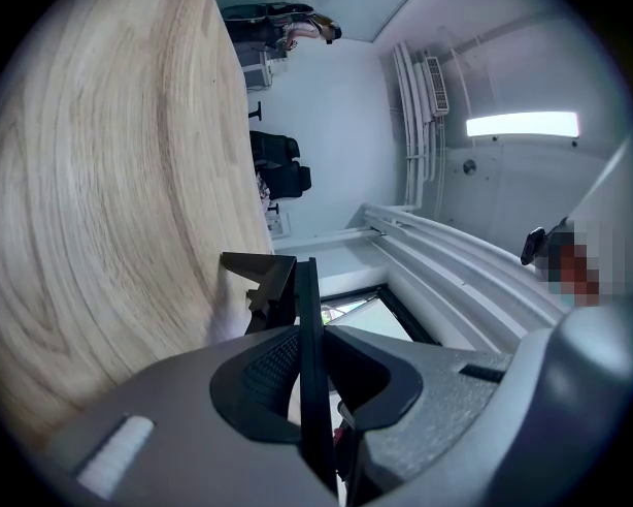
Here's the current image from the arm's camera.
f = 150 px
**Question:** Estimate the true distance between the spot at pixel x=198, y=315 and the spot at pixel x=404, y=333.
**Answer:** approximately 1.64m

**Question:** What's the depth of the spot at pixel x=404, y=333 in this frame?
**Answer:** approximately 1.27m

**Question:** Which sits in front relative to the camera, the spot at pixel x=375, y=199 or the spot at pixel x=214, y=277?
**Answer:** the spot at pixel x=214, y=277

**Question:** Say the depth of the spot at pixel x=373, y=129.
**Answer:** approximately 2.04m

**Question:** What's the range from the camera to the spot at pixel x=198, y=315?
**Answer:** approximately 0.11m

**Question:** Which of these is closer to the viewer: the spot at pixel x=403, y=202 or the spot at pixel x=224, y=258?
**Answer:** the spot at pixel x=224, y=258

